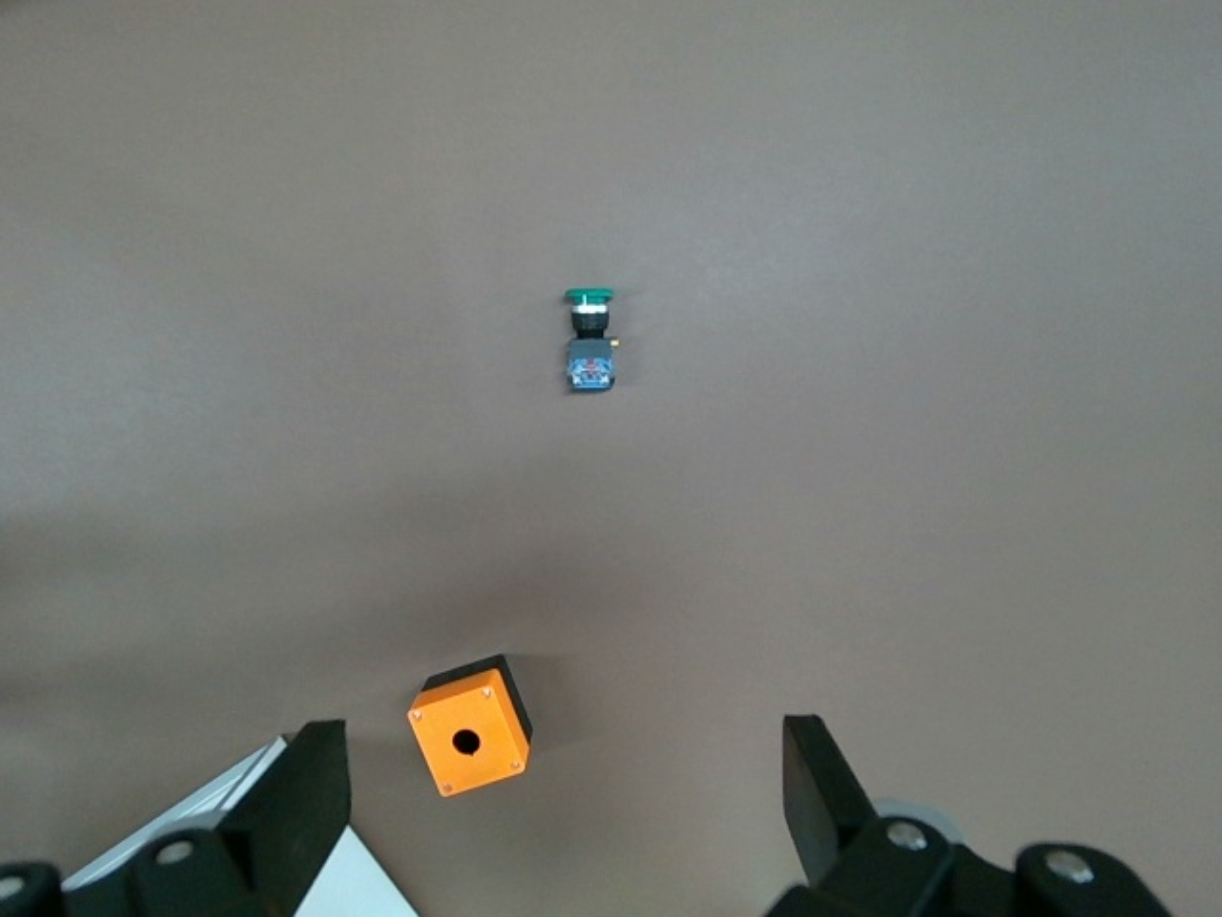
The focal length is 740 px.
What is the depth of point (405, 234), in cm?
58.5
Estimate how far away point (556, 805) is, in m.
0.659
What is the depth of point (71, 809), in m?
0.662
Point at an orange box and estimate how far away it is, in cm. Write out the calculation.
Location: (468, 717)
Endpoints: (452, 671), (489, 782)
Apparent size = √((489 − 452)² + (782 − 671)²) = 117 px
Real size ≈ 9.3 cm
Distance = focal length × real size / apparent size = 740 × 9.3 / 117 = 58.8 cm
